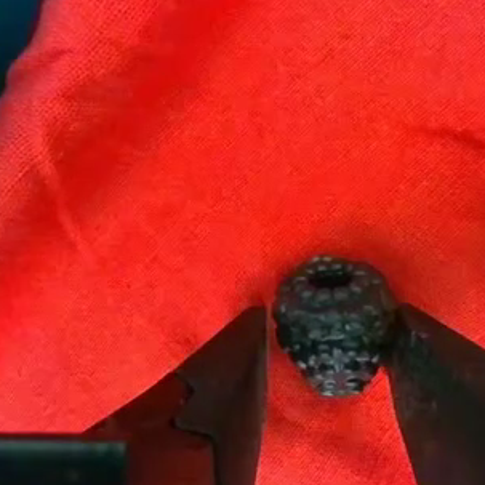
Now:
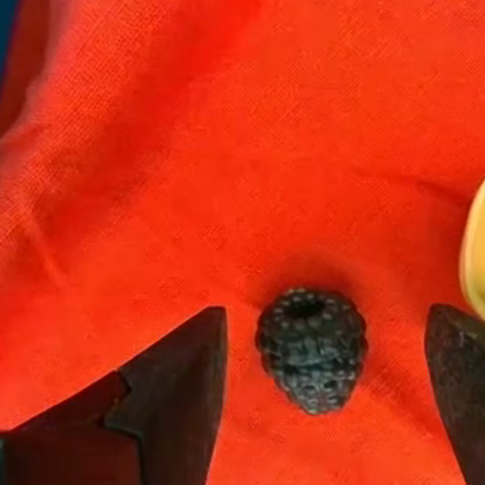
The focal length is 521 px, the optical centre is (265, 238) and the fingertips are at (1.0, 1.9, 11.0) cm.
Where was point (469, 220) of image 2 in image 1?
out of view
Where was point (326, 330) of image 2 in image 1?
[354, 304]
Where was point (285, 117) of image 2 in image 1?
[330, 59]
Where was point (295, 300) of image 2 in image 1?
[320, 269]
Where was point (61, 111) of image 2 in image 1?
[84, 33]
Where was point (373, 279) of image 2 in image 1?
[415, 248]
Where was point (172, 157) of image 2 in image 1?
[204, 96]
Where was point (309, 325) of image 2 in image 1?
[335, 297]
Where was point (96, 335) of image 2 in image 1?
[111, 299]
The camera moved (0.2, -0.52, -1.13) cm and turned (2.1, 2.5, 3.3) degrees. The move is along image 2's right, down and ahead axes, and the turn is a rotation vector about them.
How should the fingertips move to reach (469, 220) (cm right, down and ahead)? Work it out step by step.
Same point in image 1: out of view, so can't triangulate
Depth ≈ 11.1 cm
Right of the camera = (x − centre x) × depth / focal length = (469 − 265) × 11.1 / 521 = 4.3 cm
Down from the camera = (y − centre y) × depth / focal length = (220 − 238) × 11.1 / 521 = -0.4 cm
Offset = (right, down, depth) − fingertips = (4.3, -0.4, 11.1) − (1.0, 1.9, 11.0) = (3.3, -2.3, 0.1) cm
If I closed now, would that point be between the fingertips? no
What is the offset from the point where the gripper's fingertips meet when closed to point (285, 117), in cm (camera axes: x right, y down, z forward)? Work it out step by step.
Same point in image 1: (330, 59)
Lens distortion: small
With the camera's turn undone = (330, 59) rotated by (-2.1, -2.5, -3.3) degrees = (297, 78)
Shift in y = 78 − 117 = -39 px
Pixels from centre = 78 − 238 = -160 px
Depth = (focal length × move down − pixels from centre × move ahead) / shift = (521 × (-0.52) − (-160) × (-1.13)) / (-39) = (-270.92 − 180.8) / (-39) = -451.72 / (-39) = 11.6 cm
Right of the camera = (x − centre x) × depth / focal length = (285 − 265) × 11.6 / 521 = 0.4 cm
Down from the camera = (y − centre y) × depth / focal length = (117 − 238) × 11.6 / 521 = -2.7 cm
Offset = (right, down, depth) − fingertips = (0.4, -2.7, 11.6) − (1.0, 1.9, 11.0) = (-0.6, -4.6, 0.6) cm
If I closed now, would that point be between the fingertips? no
